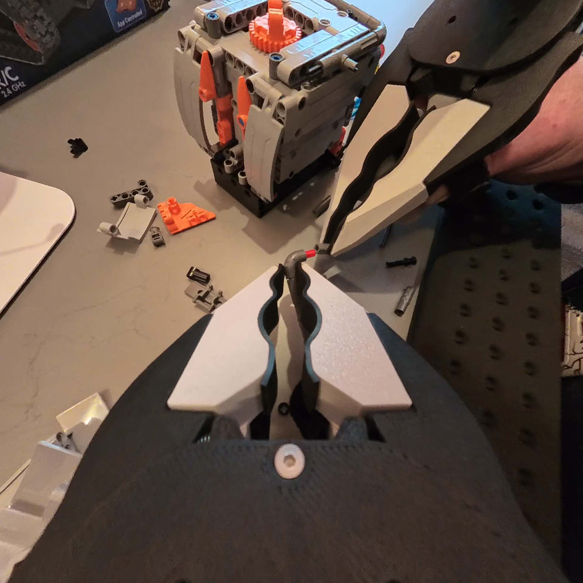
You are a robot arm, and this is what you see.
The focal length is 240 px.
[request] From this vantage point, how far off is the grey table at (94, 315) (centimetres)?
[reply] 17.1
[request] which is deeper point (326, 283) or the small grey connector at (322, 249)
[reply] small grey connector at (322, 249)
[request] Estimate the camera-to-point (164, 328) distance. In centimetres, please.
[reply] 17.2
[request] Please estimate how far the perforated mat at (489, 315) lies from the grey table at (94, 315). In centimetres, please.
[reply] 27.8
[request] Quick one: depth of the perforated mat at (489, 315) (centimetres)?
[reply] 17.5
